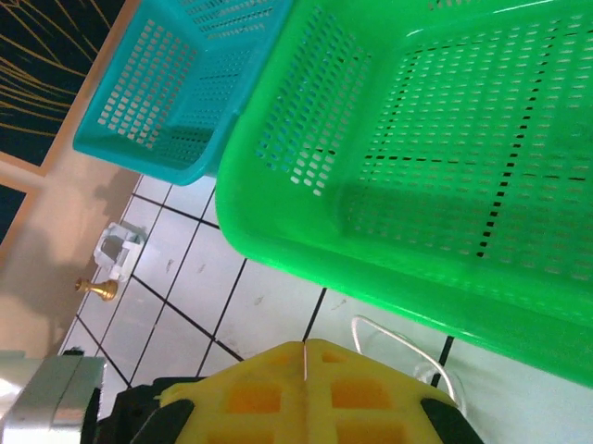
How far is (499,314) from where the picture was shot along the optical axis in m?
0.12

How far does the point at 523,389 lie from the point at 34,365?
230 mm

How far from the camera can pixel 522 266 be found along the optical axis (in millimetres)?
205

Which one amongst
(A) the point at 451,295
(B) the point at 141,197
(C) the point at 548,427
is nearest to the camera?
(A) the point at 451,295

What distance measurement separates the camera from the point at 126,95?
51.3 centimetres

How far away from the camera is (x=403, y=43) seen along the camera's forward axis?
30.8cm

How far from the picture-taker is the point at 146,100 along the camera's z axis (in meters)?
0.53

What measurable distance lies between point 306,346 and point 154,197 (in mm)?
481

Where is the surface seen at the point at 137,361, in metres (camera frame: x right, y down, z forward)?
(-0.179, 0.153, 0.410)

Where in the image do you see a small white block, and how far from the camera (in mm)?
(116, 250), 486 mm

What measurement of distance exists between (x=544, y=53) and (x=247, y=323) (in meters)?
0.30

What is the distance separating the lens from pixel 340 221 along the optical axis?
0.29m

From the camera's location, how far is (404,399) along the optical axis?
0.206ft

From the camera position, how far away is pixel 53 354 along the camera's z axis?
60.5 cm

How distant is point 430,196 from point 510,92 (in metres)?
0.09

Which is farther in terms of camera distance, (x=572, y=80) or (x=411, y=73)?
(x=411, y=73)

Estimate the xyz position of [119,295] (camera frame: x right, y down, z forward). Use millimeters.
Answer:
(-234, 93, 484)

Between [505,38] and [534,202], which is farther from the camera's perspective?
[505,38]
